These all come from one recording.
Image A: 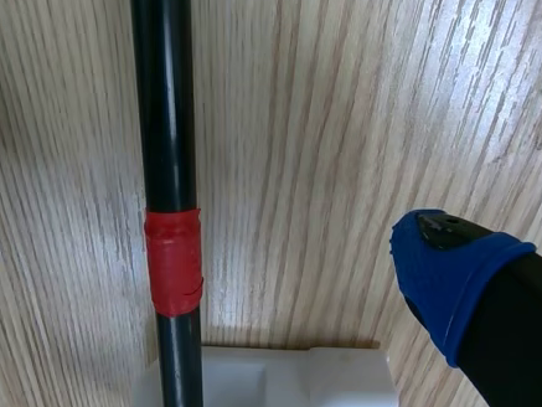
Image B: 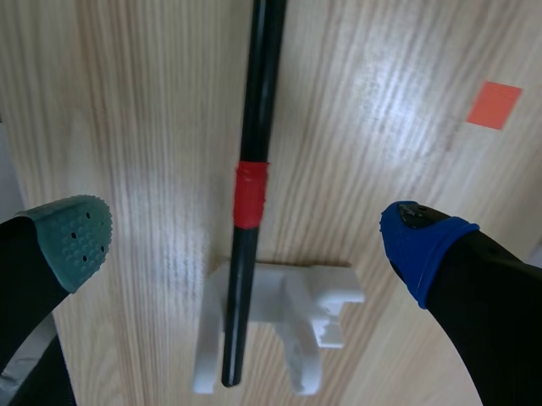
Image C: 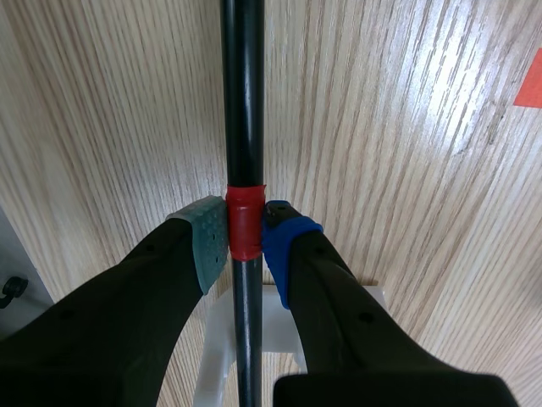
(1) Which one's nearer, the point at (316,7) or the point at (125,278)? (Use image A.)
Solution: the point at (316,7)
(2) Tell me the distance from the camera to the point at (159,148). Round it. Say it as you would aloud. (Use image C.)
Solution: thirteen centimetres
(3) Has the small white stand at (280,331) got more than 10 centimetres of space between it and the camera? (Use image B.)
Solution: yes
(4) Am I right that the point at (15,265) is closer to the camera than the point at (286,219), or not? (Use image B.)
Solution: yes
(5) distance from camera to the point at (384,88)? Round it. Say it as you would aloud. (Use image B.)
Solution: fourteen centimetres
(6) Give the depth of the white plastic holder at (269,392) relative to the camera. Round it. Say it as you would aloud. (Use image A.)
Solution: sixteen centimetres
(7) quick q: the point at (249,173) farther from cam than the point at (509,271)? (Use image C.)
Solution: no
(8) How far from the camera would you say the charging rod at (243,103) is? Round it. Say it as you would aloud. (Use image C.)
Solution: nine centimetres
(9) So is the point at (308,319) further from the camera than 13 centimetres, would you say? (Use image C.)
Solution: no
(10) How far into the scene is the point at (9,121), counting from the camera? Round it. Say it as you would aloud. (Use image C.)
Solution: twelve centimetres
